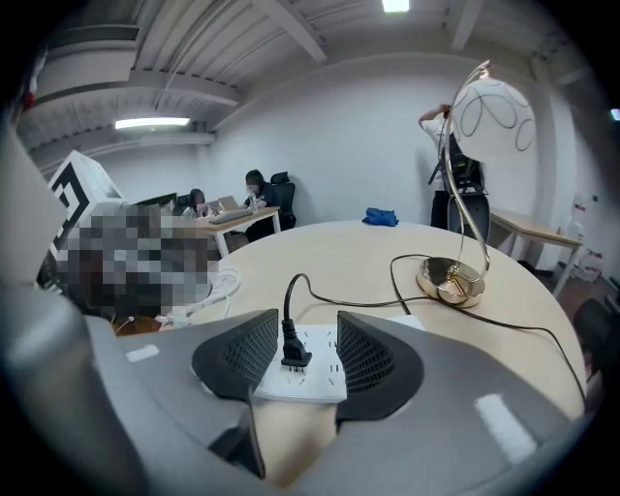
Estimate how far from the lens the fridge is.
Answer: not in frame
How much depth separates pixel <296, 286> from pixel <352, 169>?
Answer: 115.8cm
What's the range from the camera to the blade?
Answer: not in view
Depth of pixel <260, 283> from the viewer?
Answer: 30.5cm
